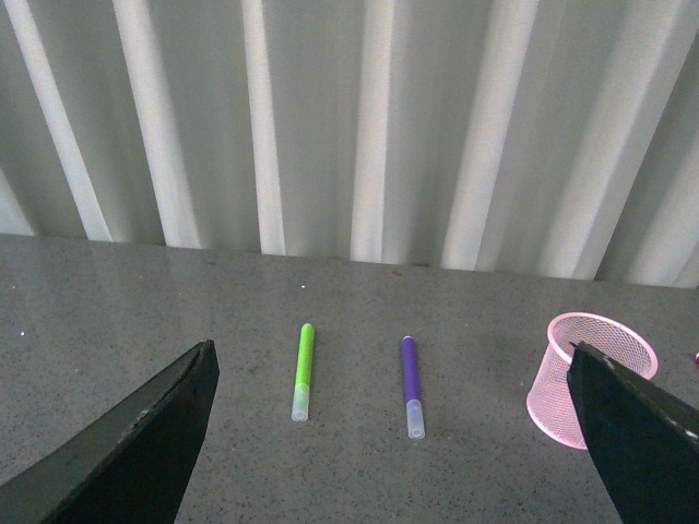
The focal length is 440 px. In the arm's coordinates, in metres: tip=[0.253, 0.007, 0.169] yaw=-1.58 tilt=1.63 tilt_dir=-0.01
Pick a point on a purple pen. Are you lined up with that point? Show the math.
Purple pen: pixel (413, 385)
Spot straight below the gripper: below the picture
Offset right in the picture ≈ 0.066 m
Offset up in the picture ≈ 0.274 m
Picture right, in the arm's axes = (cos(yaw), sin(yaw)) = (cos(-1.58), sin(-1.58)) = (-0.009, -1.000)
Picture up, in the arm's axes = (-sin(yaw), cos(yaw)) = (1.000, -0.009)
Move = offset right * picture right + offset up * picture up = 0.066 * (-0.009, -1.000) + 0.274 * (1.000, -0.009) = (0.273, -0.068) m
Goal = tip + move = (0.253, 0.007) + (0.273, -0.068) = (0.526, -0.061) m
Length of the move = sqrt(0.273^2 + (-0.068)^2) = 0.281 m
Lined up (within 0.02 m)? 0.281 >= 0.02, so no
